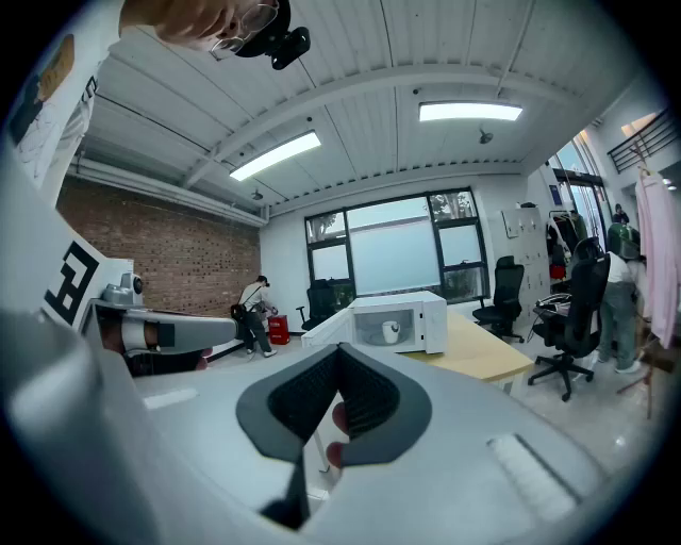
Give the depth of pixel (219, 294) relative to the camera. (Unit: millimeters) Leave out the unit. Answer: 2491
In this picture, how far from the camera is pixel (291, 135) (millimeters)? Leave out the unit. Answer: 1563
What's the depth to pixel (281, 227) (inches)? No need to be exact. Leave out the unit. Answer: 138
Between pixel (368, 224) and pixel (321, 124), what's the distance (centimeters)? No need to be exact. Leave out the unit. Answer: 198
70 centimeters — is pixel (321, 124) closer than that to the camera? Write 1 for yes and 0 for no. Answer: 0
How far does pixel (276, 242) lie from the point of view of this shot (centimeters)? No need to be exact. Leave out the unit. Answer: 353
